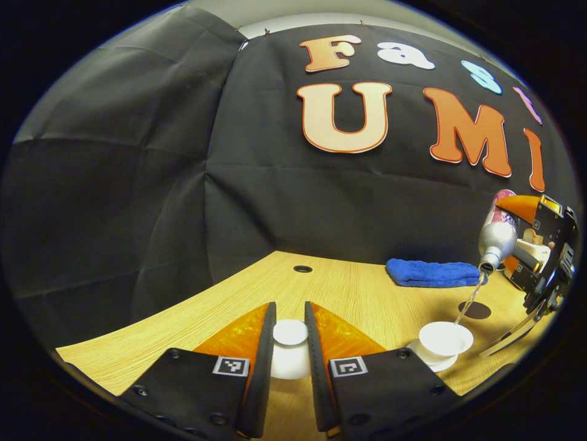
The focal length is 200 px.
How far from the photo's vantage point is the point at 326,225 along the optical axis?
2.138 ft

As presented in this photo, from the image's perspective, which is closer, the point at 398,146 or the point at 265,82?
the point at 398,146

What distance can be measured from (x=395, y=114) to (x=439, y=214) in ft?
1.284

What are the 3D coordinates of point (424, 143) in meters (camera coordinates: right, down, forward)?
(0.414, -0.278, 0.472)

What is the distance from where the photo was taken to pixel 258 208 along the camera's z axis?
684 mm

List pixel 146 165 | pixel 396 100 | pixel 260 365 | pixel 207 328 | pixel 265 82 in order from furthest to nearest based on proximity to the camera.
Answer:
1. pixel 265 82
2. pixel 396 100
3. pixel 146 165
4. pixel 207 328
5. pixel 260 365

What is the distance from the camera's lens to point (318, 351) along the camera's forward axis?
7.8cm

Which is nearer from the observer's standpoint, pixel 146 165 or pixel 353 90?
pixel 146 165

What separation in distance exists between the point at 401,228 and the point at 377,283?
0.225 m

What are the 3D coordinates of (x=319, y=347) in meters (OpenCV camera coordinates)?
(0.015, 0.076, 0.082)

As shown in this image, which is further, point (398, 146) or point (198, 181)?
point (198, 181)

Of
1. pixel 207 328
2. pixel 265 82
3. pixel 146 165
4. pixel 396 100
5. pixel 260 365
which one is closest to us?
pixel 260 365

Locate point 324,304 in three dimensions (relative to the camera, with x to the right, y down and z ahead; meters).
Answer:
(0.063, 0.189, 0.353)

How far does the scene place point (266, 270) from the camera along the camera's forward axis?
524 millimetres

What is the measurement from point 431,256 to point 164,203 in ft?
2.857

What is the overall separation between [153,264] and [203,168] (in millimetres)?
400

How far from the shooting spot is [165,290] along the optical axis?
1.531ft

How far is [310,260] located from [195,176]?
0.509 metres

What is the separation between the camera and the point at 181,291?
0.533 m

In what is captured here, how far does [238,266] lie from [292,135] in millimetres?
585

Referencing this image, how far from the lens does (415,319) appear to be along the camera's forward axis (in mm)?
273

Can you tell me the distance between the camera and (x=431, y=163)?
480 millimetres

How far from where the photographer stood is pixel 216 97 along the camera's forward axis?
1.885 ft
